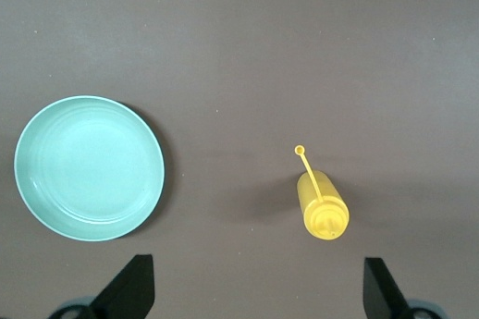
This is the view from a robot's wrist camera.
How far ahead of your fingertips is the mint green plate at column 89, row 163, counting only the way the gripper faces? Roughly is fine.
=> 334 millimetres
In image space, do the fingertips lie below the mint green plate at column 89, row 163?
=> Yes
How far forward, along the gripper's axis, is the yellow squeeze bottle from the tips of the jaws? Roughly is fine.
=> 197 millimetres
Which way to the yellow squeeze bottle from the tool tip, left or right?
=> Right
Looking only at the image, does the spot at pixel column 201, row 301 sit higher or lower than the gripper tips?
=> Lower
